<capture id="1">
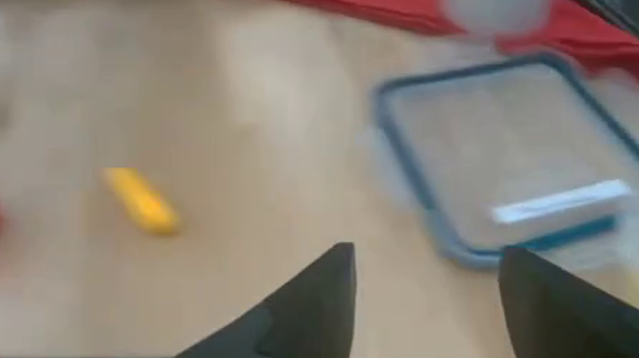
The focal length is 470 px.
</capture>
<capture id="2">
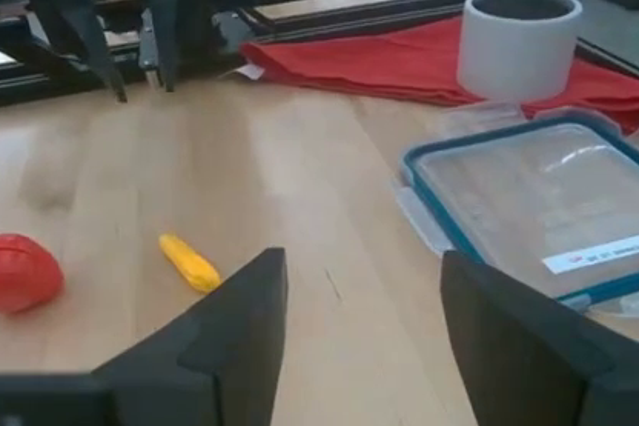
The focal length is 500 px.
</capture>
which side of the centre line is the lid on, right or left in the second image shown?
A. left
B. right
B
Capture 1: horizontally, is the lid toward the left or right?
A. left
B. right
B
